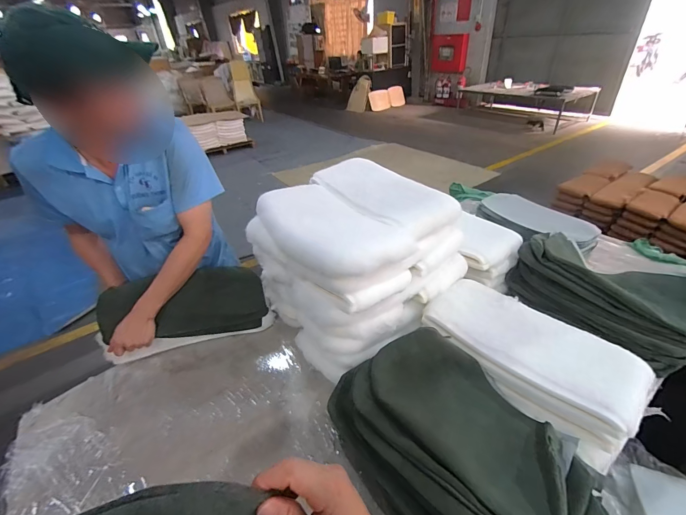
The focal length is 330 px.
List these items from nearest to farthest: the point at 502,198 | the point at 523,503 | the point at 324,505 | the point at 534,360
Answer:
the point at 324,505, the point at 523,503, the point at 534,360, the point at 502,198

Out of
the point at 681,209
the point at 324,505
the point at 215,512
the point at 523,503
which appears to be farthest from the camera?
the point at 681,209

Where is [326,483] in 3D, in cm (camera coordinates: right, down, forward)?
(-1.4, 20.4, 29.4)

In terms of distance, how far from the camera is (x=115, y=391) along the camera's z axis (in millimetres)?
917

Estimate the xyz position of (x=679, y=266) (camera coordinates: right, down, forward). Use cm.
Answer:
(126.3, 3.5, 119.1)

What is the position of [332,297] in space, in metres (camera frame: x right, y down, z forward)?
(-0.021, 0.089, 0.728)

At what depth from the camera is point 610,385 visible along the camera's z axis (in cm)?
62.4

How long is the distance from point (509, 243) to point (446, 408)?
23.40 inches

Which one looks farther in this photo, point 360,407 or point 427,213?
point 427,213

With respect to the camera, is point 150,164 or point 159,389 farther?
point 159,389

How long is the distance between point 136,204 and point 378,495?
88.3cm

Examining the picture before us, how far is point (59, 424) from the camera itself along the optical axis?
0.816 m

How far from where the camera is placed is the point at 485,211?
1491mm

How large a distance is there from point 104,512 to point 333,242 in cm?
49.2

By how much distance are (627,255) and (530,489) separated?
3.828 feet

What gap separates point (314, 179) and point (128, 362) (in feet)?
2.539

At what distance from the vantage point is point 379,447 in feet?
2.099

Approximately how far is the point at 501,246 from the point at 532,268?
120mm

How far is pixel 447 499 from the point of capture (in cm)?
54.9

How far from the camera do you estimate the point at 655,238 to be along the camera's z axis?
1993mm

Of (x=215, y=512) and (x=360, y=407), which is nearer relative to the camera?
(x=215, y=512)

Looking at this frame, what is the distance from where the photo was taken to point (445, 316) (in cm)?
83.0

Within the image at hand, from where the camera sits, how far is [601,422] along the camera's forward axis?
0.594 meters
